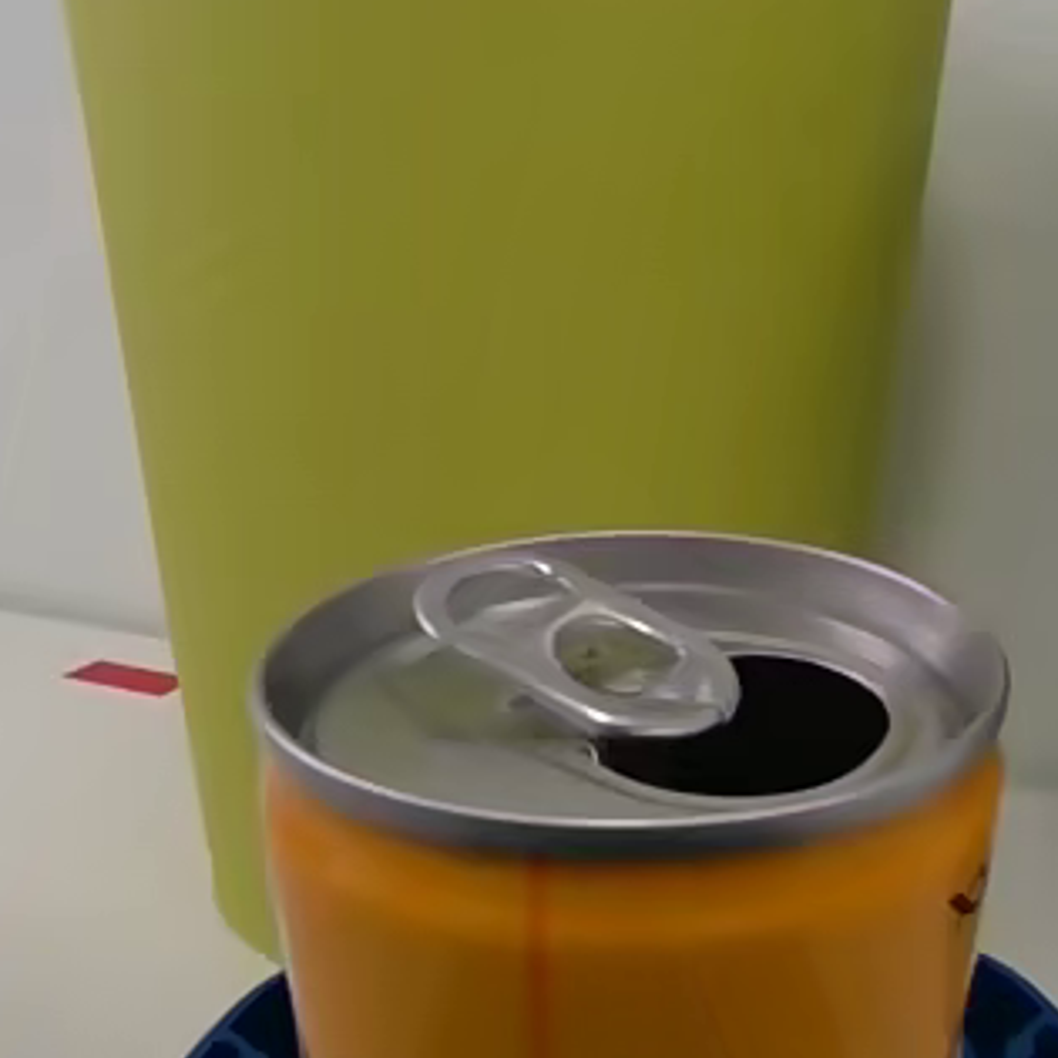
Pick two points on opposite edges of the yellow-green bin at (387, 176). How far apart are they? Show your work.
Physical size ≈ 16.5 cm
Edge pixels: (133, 393), (912, 247)
Apparent size = √((912 - 133)² + (393 - 247)²) = 793 px
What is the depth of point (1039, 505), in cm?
38.8
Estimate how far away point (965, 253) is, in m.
0.377
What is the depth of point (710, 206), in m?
0.229
